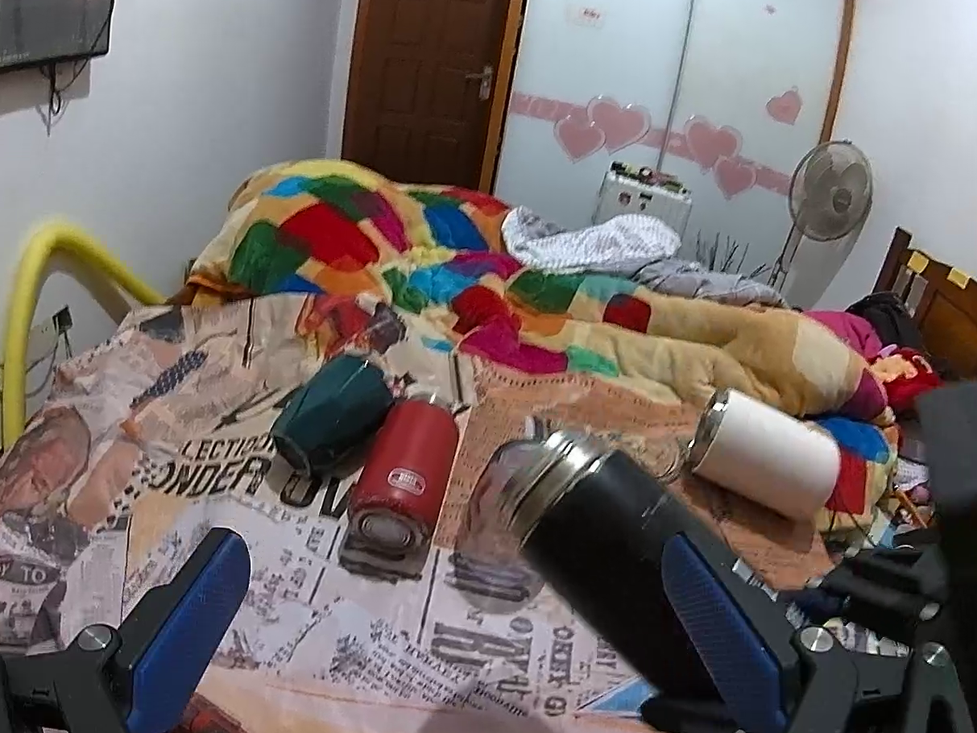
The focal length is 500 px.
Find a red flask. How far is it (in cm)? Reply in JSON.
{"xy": [395, 507], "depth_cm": 29.5}
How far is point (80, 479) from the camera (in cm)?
37.7
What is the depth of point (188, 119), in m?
1.320
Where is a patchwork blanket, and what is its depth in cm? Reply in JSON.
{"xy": [314, 228], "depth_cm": 76.2}
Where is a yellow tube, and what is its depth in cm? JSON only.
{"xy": [59, 235], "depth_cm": 89.7}
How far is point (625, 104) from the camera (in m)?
1.764
